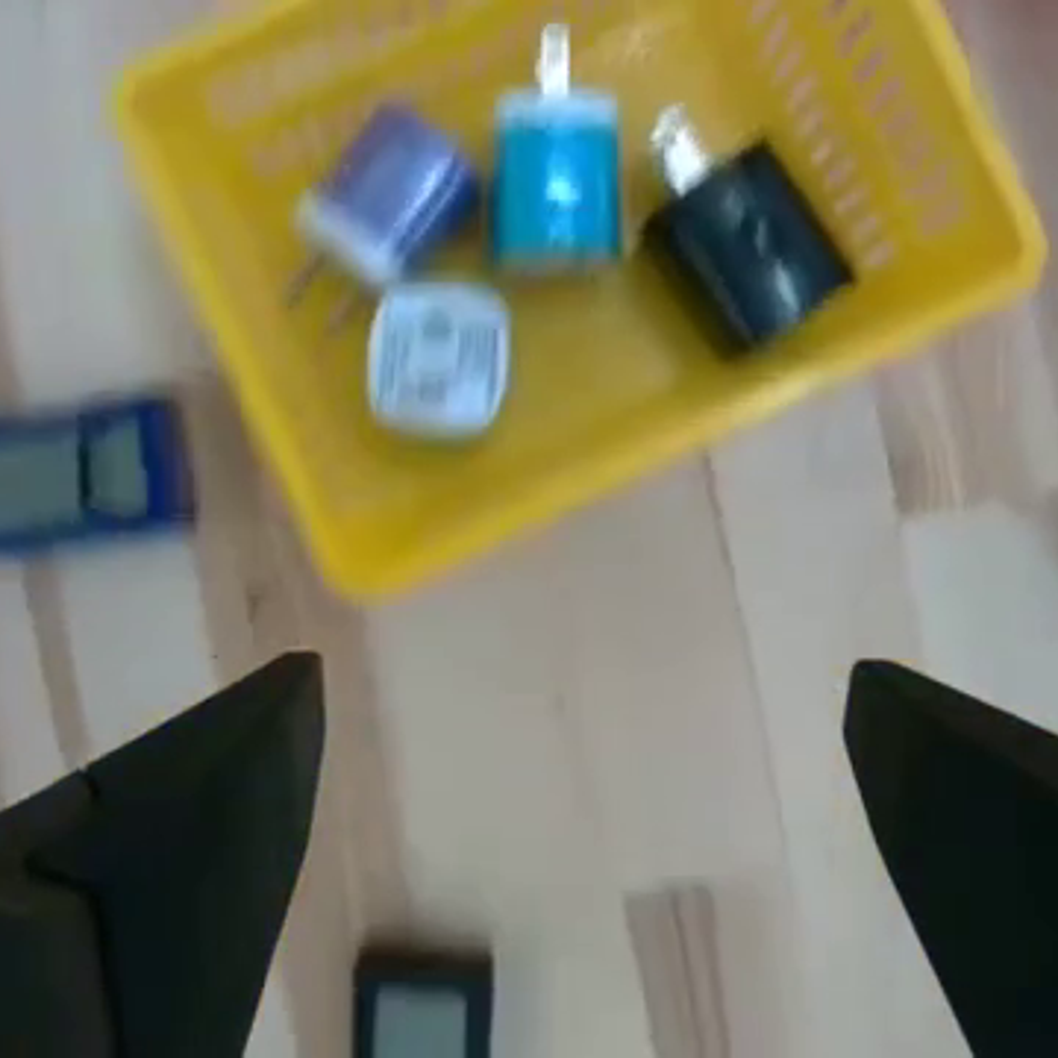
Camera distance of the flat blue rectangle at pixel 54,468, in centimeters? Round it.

24 centimeters.

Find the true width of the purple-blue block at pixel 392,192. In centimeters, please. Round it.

3 centimeters.

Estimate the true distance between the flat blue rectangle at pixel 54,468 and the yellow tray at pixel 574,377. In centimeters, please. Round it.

13 centimeters.

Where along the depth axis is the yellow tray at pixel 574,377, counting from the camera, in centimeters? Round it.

24 centimeters.

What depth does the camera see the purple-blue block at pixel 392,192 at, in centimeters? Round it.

21 centimeters.

